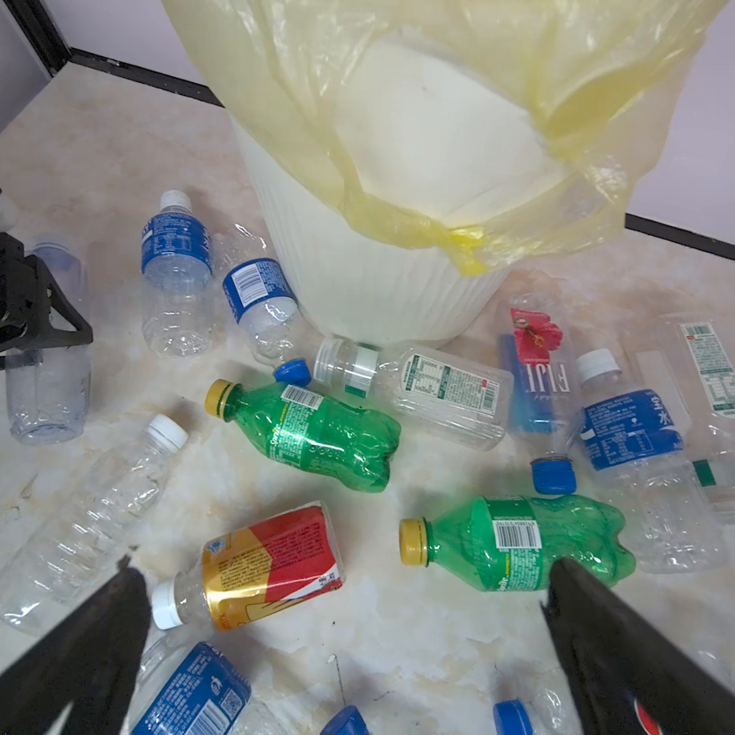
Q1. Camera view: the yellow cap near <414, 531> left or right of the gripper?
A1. Right.

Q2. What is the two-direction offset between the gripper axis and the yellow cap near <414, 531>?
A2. Right 2.1 inches, down 6.4 inches.

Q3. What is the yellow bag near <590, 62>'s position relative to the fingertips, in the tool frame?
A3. Right 3.4 inches, up 4.2 inches, forward 4.2 inches.

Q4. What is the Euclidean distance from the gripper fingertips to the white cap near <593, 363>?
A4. Approx. 13.2 inches.

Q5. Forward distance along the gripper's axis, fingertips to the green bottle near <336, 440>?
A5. Approx. 7.5 inches.

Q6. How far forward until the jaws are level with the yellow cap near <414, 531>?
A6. Approx. 6.0 inches.

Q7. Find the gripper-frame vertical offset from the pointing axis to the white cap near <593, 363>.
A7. Down 3.2 inches.

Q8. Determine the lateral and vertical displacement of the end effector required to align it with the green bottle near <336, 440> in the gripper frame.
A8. Left 0.2 inches, down 4.4 inches.

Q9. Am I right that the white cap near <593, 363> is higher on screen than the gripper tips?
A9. Yes.

